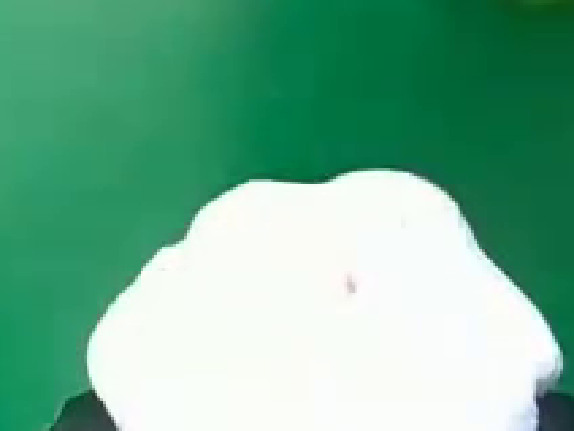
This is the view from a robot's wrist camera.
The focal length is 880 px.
The spot at 55,145 appears at a camera distance of 17.7 cm.
Measured from the camera, the farther of the off-white garlic bulb at 326,391 and the spot at 20,107 is the spot at 20,107.
Of the spot at 453,139 and the spot at 507,359, the one with the larger depth is the spot at 453,139.
